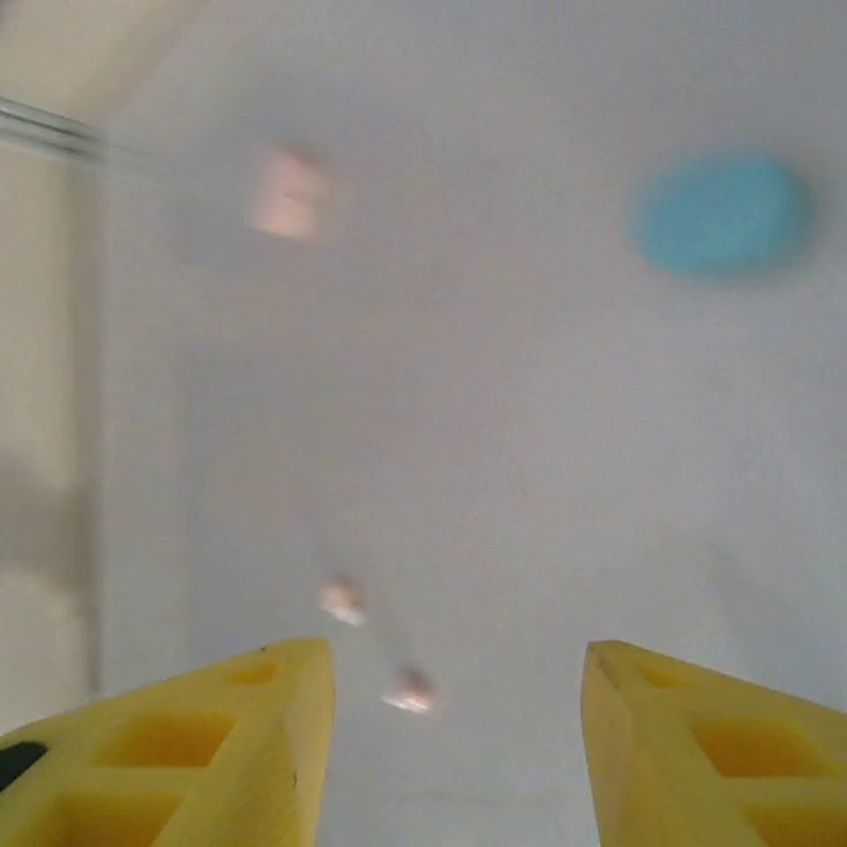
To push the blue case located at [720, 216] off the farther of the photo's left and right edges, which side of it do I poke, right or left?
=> right
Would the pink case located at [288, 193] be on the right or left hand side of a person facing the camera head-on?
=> right
